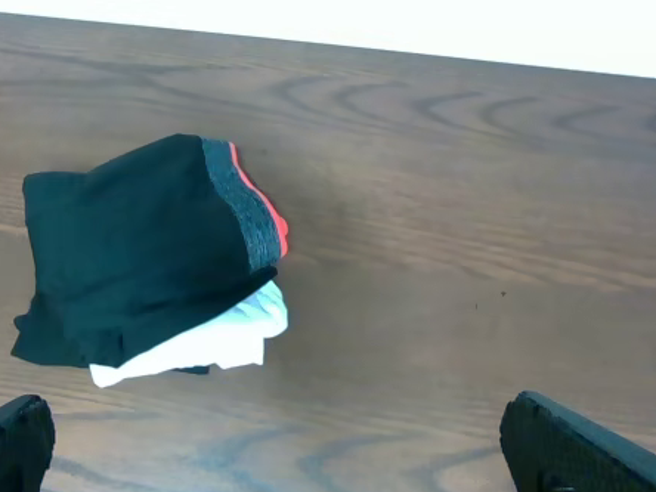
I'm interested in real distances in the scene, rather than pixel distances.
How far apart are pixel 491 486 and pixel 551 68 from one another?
589mm

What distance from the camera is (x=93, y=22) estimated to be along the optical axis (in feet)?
2.201

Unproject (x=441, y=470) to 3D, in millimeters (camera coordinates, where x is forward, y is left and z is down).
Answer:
(487, -111, 223)

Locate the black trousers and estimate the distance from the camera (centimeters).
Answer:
(129, 248), 42.2 centimeters

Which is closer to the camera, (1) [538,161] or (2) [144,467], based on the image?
(2) [144,467]

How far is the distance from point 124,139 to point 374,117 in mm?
333

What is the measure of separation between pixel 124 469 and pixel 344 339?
0.843ft

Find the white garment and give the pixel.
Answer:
(226, 337)

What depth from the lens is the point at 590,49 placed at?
72.5 cm

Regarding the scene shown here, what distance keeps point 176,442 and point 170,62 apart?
19.69 inches

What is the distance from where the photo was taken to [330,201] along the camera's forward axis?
59.9cm

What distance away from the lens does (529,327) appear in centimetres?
56.6

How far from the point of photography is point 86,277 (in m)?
0.404

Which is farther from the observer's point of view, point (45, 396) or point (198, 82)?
point (198, 82)

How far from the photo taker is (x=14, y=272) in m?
0.502

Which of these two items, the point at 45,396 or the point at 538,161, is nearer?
the point at 45,396

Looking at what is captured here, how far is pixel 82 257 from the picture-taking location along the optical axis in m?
0.411

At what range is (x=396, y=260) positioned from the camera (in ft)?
1.893

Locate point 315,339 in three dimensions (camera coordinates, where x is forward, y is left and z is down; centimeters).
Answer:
(52.4, 1.5, 10.1)
